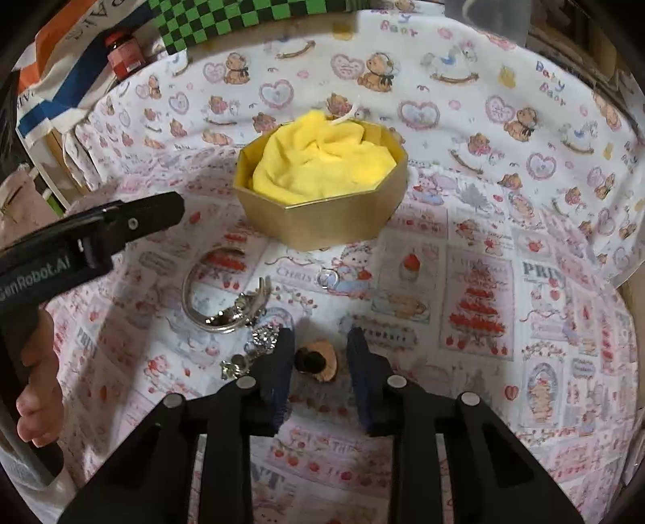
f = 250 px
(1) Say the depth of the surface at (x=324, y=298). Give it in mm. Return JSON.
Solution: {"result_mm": 144}
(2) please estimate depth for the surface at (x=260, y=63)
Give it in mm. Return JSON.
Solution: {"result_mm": 159}
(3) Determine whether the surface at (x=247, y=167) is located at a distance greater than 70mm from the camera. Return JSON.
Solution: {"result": true}
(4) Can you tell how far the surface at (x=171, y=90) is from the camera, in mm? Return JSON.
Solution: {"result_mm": 190}
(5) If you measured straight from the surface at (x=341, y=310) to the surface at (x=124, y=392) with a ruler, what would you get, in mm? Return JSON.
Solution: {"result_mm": 163}
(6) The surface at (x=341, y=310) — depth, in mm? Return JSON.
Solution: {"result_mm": 139}
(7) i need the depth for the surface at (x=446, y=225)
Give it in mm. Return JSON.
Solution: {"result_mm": 164}
